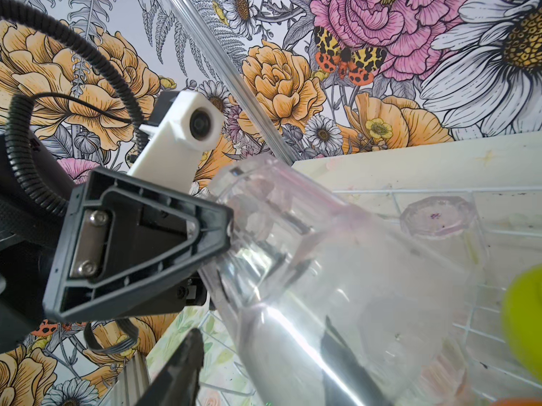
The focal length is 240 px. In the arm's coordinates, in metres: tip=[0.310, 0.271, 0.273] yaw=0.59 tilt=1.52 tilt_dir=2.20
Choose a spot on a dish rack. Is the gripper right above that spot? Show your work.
Dish rack: pixel (536, 224)
Going straight down, the gripper lands: below the image
Offset right in the image: about 0.221 m
Offset up in the image: about 0.178 m
Image right, in the arm's axes = (cos(yaw), sin(yaw)) = (cos(0.59), sin(0.59)) = (0.831, 0.556)
Image up, in the arm's axes = (-sin(yaw), cos(yaw)) = (-0.556, 0.831)
Move = offset right * image right + offset up * image up = 0.221 * (0.831, 0.556) + 0.178 * (-0.556, 0.831) = (0.085, 0.271) m
New position = tip + move = (0.310, 0.271) + (0.085, 0.271) = (0.395, 0.542) m
Length of the move = sqrt(0.085^2 + 0.271^2) = 0.284 m
Lined up (within 0.02 m)? 0.284 >= 0.02, so no
